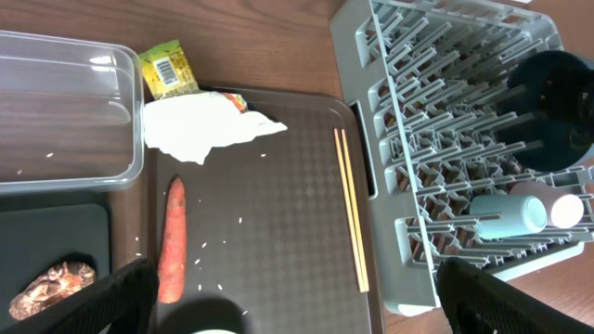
Relative to the camera, the white tissue sits at a depth of 14 in.
Relative to the camera, the orange carrot sits at a depth of 13 in.
Aligning the TCP with the orange carrot requires a shift to the left.
To grasp the white tissue, the jaws have to slide left.
